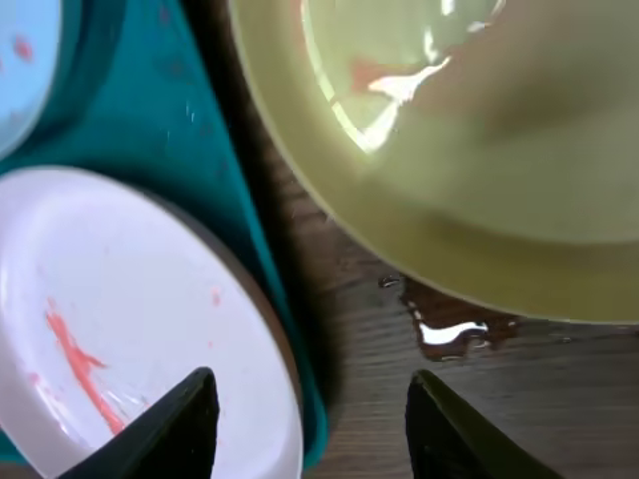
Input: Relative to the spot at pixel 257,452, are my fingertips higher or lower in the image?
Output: higher
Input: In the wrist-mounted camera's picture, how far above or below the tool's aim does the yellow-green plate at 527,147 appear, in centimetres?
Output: 4.3 up
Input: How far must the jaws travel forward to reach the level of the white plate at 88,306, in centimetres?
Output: 10.3
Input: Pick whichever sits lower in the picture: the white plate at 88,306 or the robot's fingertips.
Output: the robot's fingertips
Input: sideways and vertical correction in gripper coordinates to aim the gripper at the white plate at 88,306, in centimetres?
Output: 10.8 left; 4.6 down
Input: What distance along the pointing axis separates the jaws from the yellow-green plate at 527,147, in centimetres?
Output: 5.5
